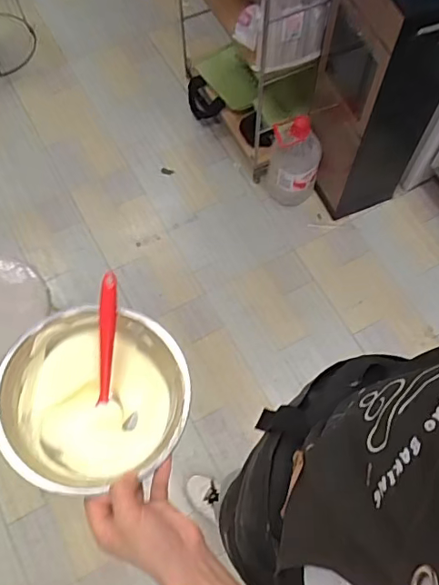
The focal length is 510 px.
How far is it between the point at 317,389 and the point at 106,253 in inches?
50.50

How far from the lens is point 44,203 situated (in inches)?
70.00

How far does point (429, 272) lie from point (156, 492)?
4.558 ft

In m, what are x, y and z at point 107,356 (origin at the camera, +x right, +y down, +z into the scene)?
(-0.119, 0.069, 0.547)

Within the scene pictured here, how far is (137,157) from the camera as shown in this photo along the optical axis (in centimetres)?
179.3

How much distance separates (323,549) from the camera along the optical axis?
1.147 ft

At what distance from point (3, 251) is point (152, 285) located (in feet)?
1.71

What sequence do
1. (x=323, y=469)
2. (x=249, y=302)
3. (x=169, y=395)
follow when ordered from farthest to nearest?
1. (x=249, y=302)
2. (x=169, y=395)
3. (x=323, y=469)

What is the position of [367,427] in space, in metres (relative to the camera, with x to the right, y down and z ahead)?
(0.115, 0.105, 0.388)

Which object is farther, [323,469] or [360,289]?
[360,289]

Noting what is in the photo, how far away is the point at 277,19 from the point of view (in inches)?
49.70

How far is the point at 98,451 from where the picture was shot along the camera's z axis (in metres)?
0.55

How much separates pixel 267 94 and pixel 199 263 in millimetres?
553

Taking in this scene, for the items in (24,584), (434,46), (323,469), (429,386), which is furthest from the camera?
(24,584)

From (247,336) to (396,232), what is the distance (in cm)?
61.3

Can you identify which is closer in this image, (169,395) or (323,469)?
(323,469)

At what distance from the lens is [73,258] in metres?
1.76

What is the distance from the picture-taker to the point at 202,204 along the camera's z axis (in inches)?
70.97

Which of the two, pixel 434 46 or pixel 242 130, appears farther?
pixel 242 130

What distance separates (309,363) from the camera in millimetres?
1568

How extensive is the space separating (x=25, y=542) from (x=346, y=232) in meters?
1.35

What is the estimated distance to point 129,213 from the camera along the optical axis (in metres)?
1.77

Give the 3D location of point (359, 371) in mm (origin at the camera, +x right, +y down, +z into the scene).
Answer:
(163, 93, 586)
